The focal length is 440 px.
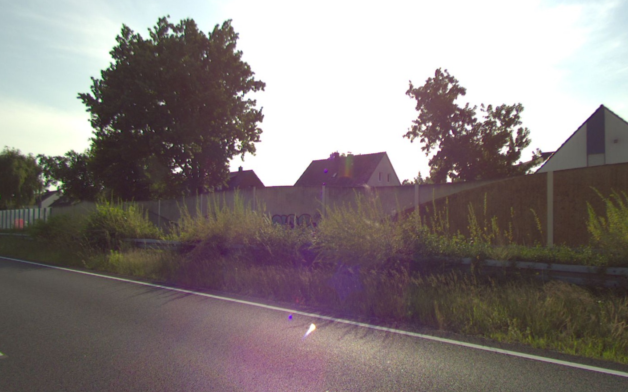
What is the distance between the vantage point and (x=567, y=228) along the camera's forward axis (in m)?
17.8

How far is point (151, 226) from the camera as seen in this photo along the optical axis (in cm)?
1679

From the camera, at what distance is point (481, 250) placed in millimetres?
7833

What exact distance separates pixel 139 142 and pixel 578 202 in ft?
110

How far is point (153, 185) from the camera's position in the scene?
4389cm

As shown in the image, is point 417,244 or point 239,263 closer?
point 417,244

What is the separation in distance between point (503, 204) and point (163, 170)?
31.1 meters

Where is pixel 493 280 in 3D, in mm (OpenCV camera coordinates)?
(3021, 1383, 7477)

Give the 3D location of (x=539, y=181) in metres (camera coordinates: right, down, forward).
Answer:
(9.38, -0.59, 18.57)

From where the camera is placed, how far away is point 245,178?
68437 millimetres

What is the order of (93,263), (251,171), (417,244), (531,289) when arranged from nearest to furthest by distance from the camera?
(531,289) < (417,244) < (93,263) < (251,171)

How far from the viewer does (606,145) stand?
3421cm

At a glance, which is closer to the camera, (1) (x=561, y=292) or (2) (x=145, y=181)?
(1) (x=561, y=292)

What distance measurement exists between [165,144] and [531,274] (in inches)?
1449

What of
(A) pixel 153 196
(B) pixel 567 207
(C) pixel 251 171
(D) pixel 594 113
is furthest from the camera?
(C) pixel 251 171

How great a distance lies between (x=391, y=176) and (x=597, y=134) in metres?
23.9

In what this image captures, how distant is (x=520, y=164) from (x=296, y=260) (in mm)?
17804

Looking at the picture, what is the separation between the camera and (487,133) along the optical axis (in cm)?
2225

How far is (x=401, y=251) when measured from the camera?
8495mm

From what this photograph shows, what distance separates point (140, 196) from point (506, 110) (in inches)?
1519

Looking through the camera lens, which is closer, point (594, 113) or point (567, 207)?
point (567, 207)

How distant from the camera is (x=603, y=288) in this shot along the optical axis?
21.5ft

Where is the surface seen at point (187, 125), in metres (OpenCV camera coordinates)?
(-10.94, -5.98, 38.60)
